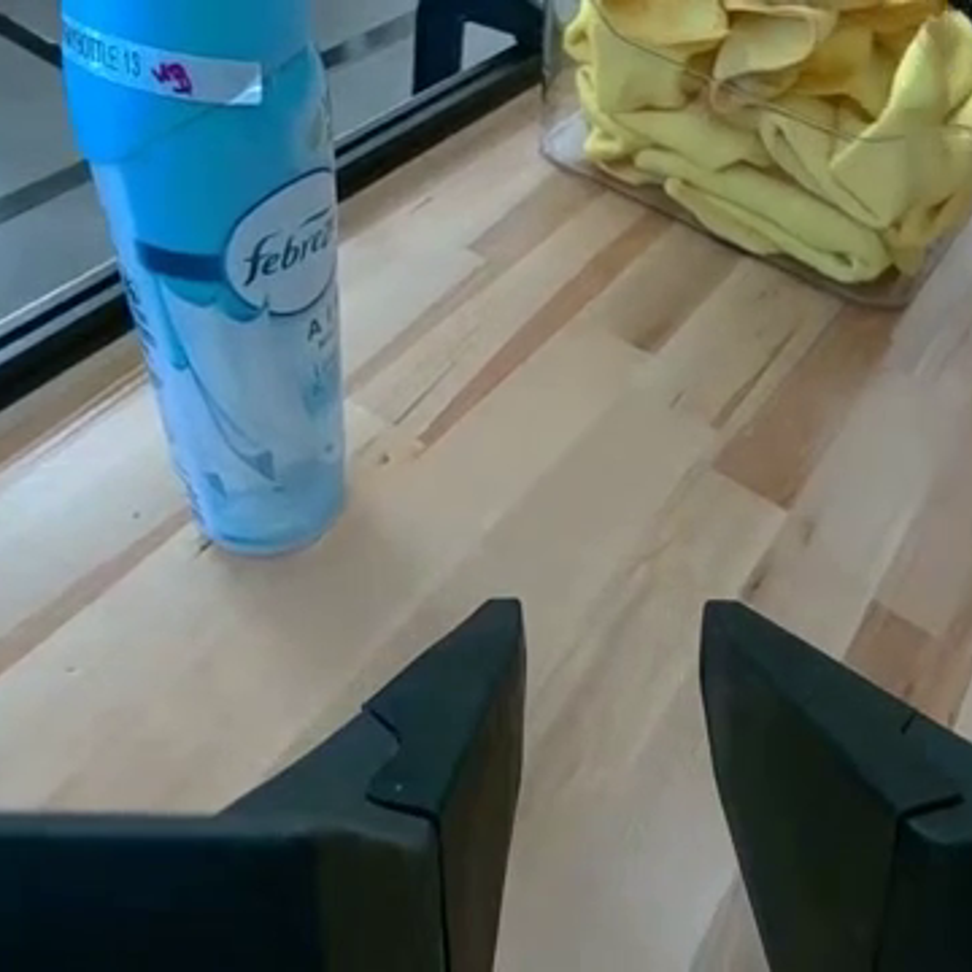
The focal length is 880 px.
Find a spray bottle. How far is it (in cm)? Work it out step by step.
Position in the image: (228, 301)
Endpoints: (126, 281), (336, 261)
Apparent size = sqrt((336 - 126)**2 + (281 - 261)**2) = 211 px
Physical size ~ 5.4 cm
Depth = focal length * physical size / apparent size = 880 * 5.4 / 211 = 22.5 cm
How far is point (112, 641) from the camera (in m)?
0.288
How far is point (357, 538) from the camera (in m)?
0.326
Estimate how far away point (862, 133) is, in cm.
40.5
